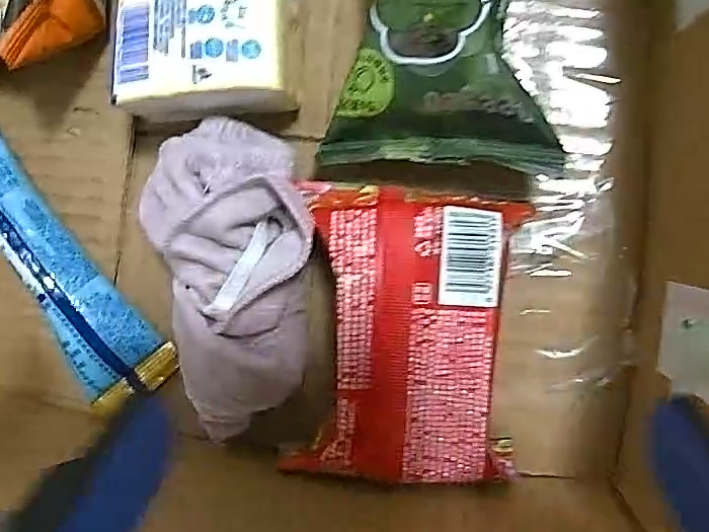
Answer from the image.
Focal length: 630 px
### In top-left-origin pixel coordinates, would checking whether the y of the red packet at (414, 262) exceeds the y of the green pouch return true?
Yes.

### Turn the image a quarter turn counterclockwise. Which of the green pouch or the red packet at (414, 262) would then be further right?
The red packet.

